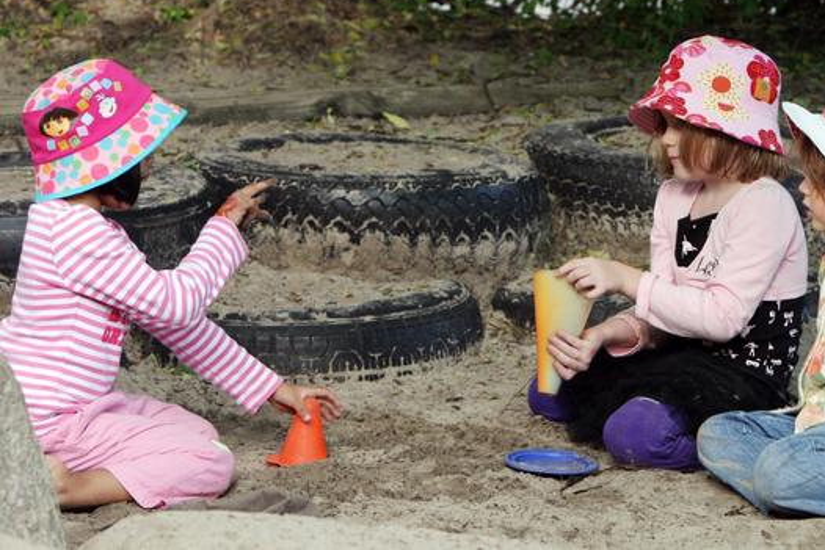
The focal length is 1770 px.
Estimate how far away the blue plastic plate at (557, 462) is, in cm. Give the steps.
Edges: (504, 459), (599, 467)
Real size ≈ 21.2 cm
Apparent size = sqrt((599 - 504)^2 + (467 - 459)^2) = 95 px
Distance from the camera = focal length * real size / apparent size = 1770 * 21.2 / 95 = 395.0 cm
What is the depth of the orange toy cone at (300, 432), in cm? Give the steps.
Edges: (307, 398), (307, 464)
Real size ≈ 14.5 cm
Apparent size = 464 - 398 = 66 px
Distance from the camera = focal length * real size / apparent size = 1770 * 14.5 / 66 = 388.9 cm
